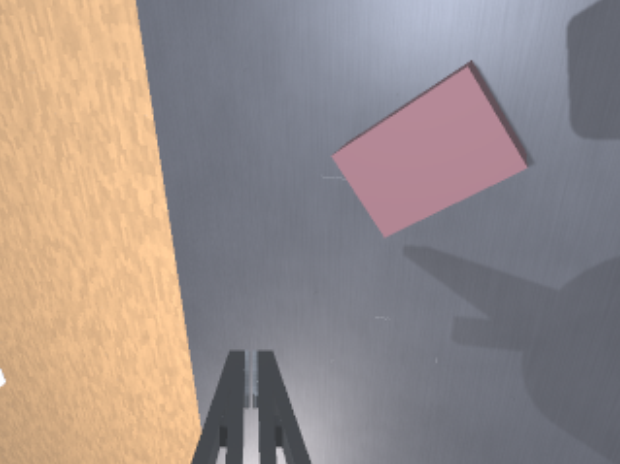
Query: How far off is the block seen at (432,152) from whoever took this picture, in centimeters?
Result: 24.3 centimeters
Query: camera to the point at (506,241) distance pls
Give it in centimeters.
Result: 27.9 centimeters
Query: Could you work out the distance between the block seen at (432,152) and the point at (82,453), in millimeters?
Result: 2725 millimeters
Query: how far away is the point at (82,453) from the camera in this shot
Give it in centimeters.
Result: 232.4 centimeters
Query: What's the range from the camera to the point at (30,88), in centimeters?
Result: 148.9 centimeters
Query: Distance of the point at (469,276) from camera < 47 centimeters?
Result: yes
